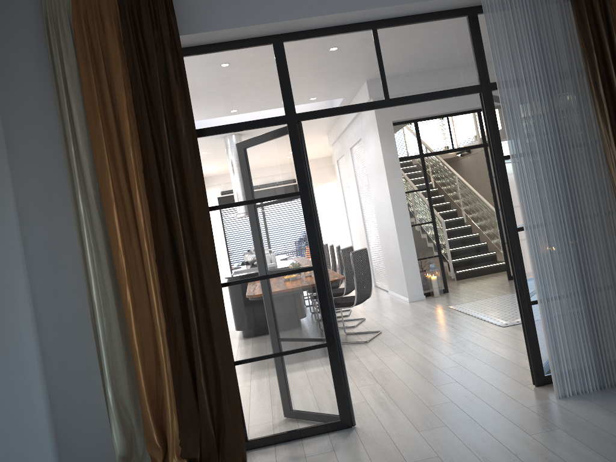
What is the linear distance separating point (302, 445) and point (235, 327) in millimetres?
870

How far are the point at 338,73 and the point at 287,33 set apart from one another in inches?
17.2

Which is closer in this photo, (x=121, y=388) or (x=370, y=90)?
(x=121, y=388)

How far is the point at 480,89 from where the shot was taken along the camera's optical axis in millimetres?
3743

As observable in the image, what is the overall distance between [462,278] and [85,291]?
7.19 m

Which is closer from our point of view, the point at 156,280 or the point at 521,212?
the point at 156,280

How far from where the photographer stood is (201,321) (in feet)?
10.5

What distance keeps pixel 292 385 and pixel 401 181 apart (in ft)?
16.2

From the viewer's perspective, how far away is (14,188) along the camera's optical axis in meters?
3.22

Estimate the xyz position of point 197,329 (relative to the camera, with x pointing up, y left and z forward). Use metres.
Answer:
(-0.66, 0.65, 3.14)

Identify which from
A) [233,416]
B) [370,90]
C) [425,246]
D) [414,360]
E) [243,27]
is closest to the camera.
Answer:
[233,416]

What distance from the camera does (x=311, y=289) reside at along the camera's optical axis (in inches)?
141

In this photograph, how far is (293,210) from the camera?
3.60m

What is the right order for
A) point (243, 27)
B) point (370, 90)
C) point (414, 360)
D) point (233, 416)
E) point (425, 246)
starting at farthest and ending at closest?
point (425, 246), point (414, 360), point (370, 90), point (243, 27), point (233, 416)

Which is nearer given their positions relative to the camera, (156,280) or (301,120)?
(156,280)

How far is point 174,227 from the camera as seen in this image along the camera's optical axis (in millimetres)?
3242

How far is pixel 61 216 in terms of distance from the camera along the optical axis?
324 cm

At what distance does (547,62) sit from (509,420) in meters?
2.31

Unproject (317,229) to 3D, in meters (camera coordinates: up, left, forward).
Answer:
(-0.08, -0.06, 3.59)

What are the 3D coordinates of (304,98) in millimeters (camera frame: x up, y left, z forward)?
(808, 23, 3632)

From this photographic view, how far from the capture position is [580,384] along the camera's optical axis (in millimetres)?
3473

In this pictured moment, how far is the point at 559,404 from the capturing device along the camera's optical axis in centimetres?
336

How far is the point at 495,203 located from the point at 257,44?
5763 mm
